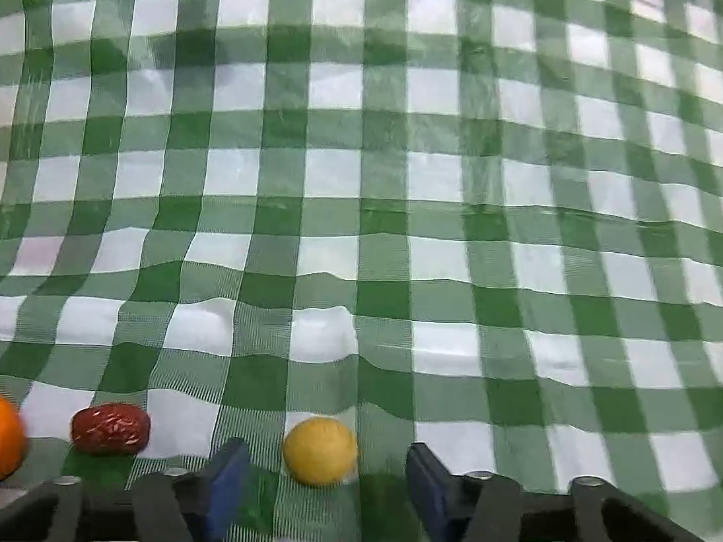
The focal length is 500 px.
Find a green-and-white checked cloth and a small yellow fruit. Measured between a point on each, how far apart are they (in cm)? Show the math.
Green-and-white checked cloth: at (510, 181), depth ~ 27.6 cm
Small yellow fruit: at (319, 449), depth ~ 17.2 cm
Offset across the image ~ 17.5 cm
Depth offset = 27.6 - 17.2 = 10.4 cm
Total distance = sqrt(offset across the image**2 + depth offset**2) = sqrt(17.5**2 + 10.4**2) = 20.4 cm
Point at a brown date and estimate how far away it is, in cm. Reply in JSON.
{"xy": [110, 428], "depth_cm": 17.2}
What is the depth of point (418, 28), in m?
0.27
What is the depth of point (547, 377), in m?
0.22
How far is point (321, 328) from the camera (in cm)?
23.1
